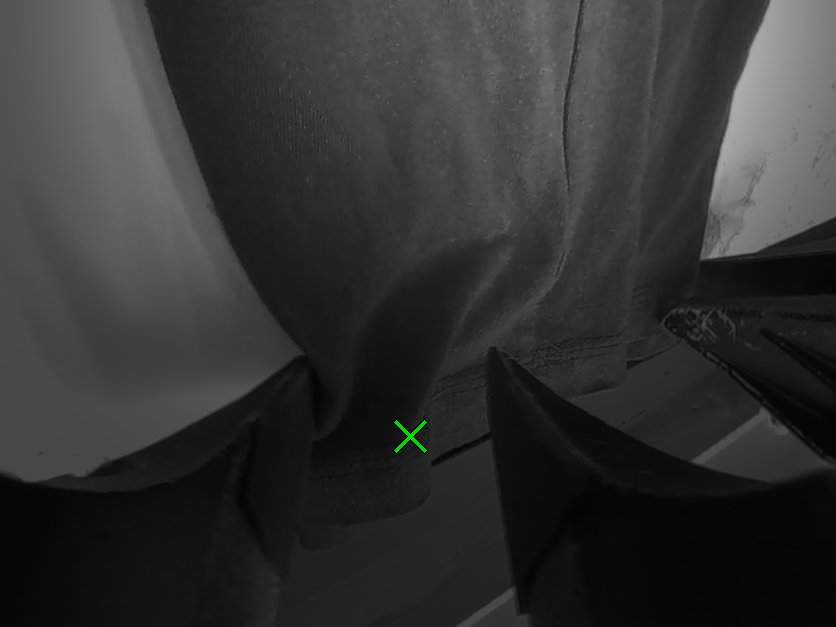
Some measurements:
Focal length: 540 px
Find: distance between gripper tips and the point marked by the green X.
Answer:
Roughly 0.8 inches.
